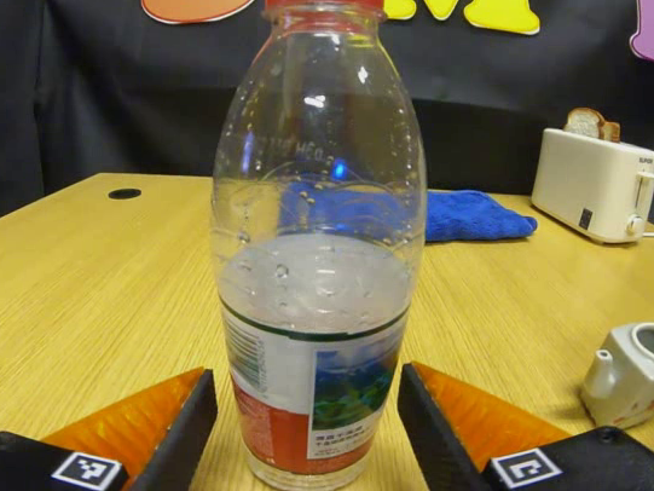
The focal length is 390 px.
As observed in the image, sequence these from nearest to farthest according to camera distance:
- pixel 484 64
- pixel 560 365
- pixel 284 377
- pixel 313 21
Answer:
1. pixel 313 21
2. pixel 284 377
3. pixel 560 365
4. pixel 484 64

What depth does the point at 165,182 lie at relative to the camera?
2.017 feet

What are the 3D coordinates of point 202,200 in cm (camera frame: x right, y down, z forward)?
(-18.2, -7.3, 53.3)

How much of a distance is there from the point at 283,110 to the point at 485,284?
12.09 inches

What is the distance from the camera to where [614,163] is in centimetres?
37.8

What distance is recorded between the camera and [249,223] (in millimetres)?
88

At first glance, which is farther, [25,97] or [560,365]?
[25,97]

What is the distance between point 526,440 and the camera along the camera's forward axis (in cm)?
8.6

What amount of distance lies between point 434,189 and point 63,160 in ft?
2.468

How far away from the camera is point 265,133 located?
0.081m

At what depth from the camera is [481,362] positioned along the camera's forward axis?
230 mm

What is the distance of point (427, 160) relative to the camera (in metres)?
0.611

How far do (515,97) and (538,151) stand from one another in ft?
0.397

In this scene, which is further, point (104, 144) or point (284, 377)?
point (104, 144)

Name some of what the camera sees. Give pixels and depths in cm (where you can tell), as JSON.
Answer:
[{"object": "bottle", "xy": [316, 259], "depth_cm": 8.8}, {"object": "teapot", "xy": [640, 369]}, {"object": "table", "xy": [25, 307], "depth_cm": 23.2}]

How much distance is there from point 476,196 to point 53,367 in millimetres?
541

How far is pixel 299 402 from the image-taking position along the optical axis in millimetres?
105

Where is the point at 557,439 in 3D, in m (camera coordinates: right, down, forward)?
(0.067, 0.066, 0.083)
